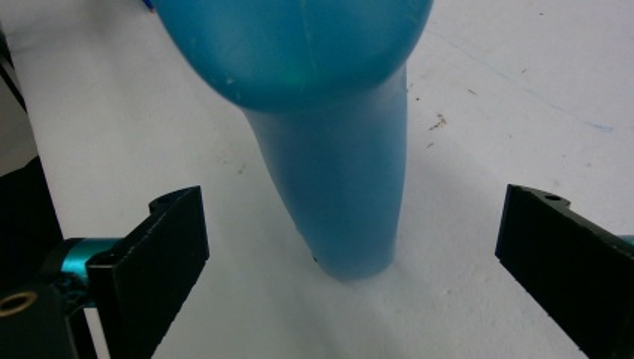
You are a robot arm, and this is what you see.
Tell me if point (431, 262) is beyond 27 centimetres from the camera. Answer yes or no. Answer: no
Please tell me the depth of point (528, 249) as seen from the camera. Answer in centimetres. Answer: 8.6 centimetres
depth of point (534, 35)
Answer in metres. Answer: 0.231 metres
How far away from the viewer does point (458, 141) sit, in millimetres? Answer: 201 millimetres
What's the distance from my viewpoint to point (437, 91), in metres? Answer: 0.221 metres
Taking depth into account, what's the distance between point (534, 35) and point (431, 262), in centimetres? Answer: 18.7 centimetres
